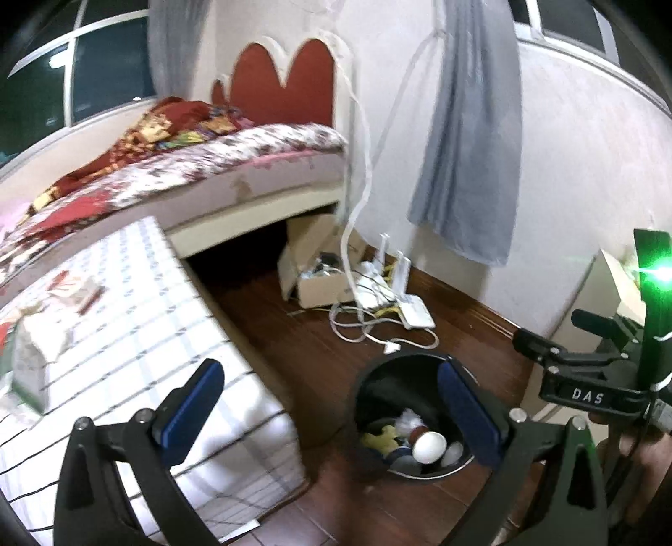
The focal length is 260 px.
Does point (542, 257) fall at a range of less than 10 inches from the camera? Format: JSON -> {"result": false}
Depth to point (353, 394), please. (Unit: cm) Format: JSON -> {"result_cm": 37}
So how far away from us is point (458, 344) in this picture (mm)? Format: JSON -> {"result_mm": 738}
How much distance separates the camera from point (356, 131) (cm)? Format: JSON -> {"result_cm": 84}
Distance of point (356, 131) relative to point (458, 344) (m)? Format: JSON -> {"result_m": 0.84}
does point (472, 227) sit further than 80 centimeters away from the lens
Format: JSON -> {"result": false}
